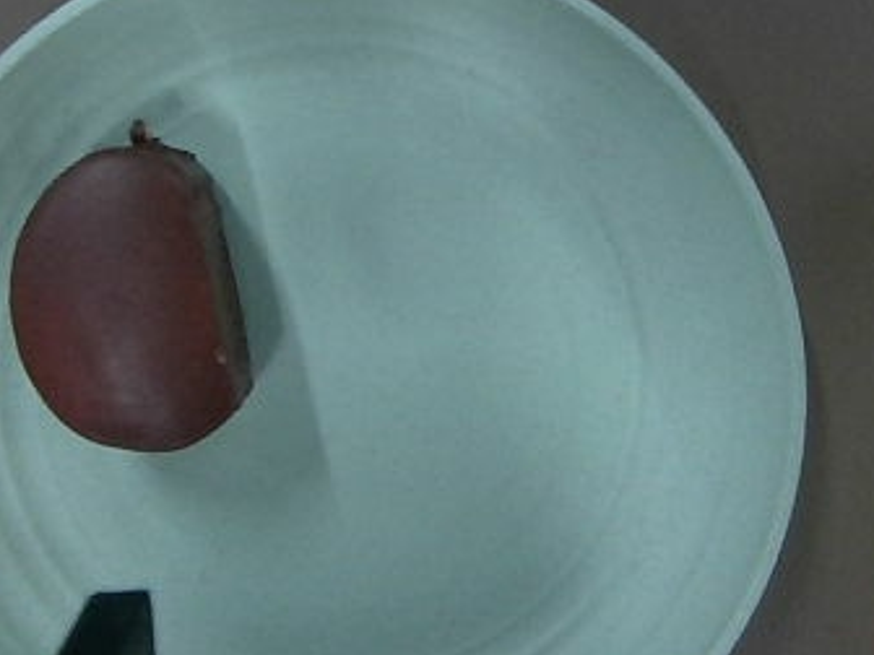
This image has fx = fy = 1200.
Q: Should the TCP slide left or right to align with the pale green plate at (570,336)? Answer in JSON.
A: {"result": "right"}
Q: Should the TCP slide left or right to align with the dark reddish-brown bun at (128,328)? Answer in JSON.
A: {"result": "left"}
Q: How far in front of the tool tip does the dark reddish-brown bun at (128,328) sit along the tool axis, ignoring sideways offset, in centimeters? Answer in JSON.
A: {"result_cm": 7.5}
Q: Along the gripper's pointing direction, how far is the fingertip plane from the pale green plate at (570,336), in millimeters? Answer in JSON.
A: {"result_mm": 117}
